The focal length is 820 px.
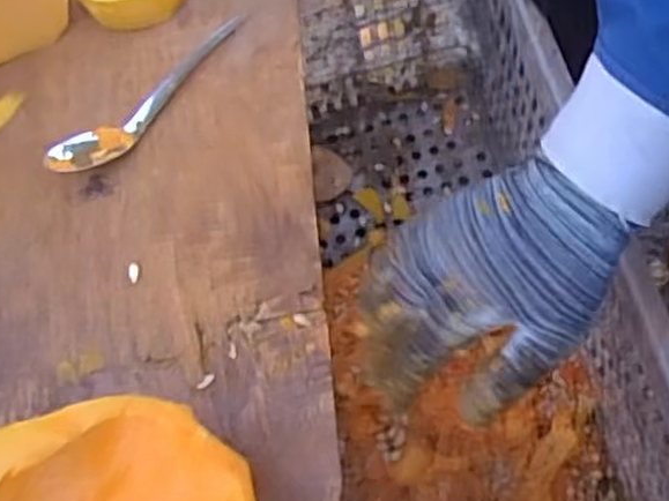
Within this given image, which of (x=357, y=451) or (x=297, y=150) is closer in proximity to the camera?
(x=297, y=150)

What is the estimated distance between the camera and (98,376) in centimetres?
46.6

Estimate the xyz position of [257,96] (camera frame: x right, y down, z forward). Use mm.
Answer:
(-48, -96, 510)

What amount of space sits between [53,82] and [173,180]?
112 mm

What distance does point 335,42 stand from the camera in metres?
0.717

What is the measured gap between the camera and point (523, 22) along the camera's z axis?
1.880 feet

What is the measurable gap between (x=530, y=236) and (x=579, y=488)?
0.411 metres

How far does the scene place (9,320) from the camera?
19.33 inches

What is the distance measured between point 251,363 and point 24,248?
0.529 ft

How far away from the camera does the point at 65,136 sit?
0.518m

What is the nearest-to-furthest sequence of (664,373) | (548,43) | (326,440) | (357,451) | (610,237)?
(610,237)
(326,440)
(664,373)
(548,43)
(357,451)

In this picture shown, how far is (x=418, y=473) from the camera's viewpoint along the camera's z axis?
2.048 ft

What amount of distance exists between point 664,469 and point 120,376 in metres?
0.359

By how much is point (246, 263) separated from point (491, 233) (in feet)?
0.521

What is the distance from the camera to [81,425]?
14.25 inches

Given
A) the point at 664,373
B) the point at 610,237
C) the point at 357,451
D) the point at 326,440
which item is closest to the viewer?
the point at 610,237

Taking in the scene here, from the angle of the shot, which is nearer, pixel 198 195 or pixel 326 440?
pixel 326 440

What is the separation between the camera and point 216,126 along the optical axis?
508 millimetres

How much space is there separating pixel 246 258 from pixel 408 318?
0.407 ft

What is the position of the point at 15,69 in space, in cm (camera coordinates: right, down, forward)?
(-20.5, -11.7, 54.5)

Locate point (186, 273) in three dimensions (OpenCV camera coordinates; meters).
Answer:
(-0.084, 0.013, 0.480)

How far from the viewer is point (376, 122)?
2.764 ft
